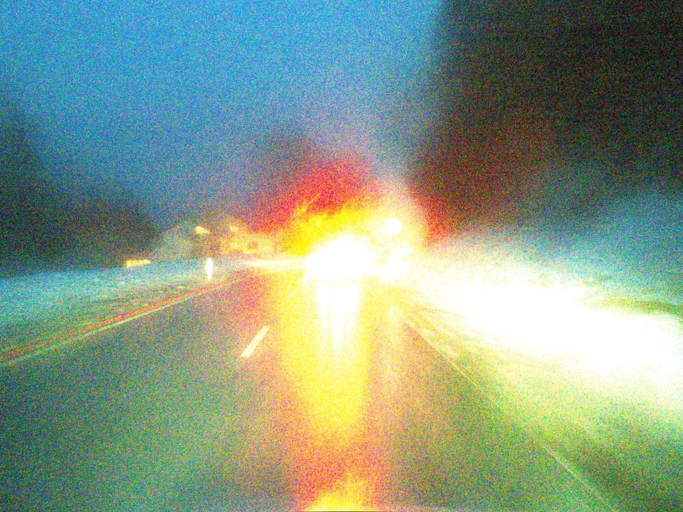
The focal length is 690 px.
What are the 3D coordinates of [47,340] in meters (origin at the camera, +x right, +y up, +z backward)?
(-4.62, -1.26, -10.83)

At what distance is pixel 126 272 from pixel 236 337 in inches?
700

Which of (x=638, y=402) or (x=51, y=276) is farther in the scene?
(x=51, y=276)

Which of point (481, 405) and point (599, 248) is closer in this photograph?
point (481, 405)

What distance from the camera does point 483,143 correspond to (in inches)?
1136

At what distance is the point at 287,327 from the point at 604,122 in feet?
29.5

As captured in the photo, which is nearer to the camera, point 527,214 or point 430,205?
point 527,214

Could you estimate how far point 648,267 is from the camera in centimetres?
982

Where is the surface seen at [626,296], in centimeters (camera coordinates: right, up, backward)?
(405, -55, -977)

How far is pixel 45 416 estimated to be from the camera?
6356 millimetres

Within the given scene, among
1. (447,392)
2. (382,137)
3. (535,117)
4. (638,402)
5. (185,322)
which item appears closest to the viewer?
(638,402)

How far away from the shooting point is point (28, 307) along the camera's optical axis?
15197 mm

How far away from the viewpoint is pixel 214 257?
96.8 ft

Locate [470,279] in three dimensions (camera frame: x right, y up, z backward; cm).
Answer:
(378, -65, -2021)

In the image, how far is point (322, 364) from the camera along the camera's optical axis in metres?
9.29

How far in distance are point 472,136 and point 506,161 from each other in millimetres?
2129

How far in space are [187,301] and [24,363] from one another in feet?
35.5

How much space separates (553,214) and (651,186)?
5207 millimetres

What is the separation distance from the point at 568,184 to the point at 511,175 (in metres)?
9.31

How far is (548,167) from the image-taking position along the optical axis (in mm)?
19661

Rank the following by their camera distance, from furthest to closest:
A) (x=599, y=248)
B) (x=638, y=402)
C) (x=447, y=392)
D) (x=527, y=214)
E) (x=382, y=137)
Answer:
1. (x=382, y=137)
2. (x=527, y=214)
3. (x=599, y=248)
4. (x=447, y=392)
5. (x=638, y=402)

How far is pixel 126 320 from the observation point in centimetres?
1429

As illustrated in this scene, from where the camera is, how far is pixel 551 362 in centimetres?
923
